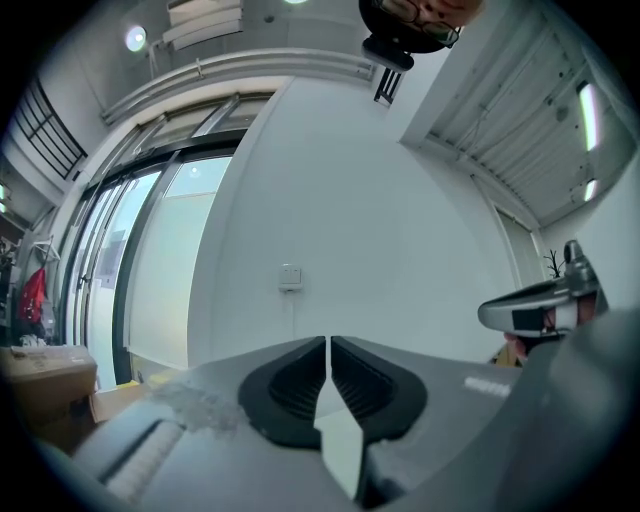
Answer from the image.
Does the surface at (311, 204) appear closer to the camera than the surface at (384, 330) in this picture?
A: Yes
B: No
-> B
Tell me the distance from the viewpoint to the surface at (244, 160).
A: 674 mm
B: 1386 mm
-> A
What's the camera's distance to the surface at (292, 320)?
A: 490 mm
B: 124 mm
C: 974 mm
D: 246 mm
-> A
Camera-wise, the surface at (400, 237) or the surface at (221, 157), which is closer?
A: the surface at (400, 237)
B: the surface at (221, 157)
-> A
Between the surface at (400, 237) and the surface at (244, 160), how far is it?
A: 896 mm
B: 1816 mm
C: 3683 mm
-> A
